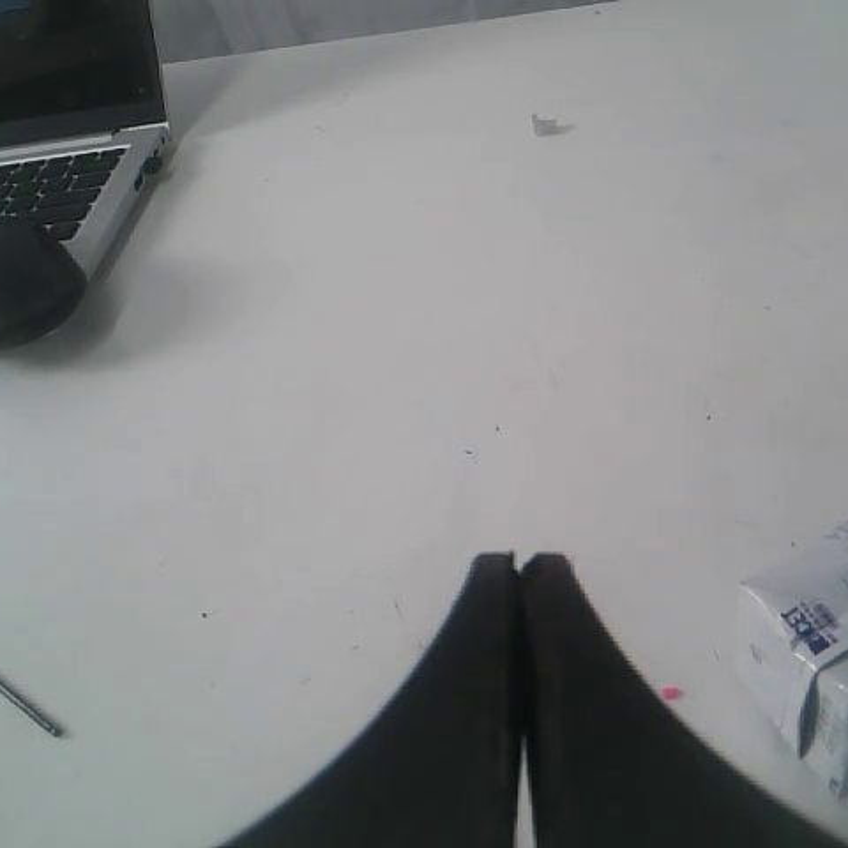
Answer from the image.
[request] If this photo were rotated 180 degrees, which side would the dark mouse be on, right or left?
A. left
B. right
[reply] B.
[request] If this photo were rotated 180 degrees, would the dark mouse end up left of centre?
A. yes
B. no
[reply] B.
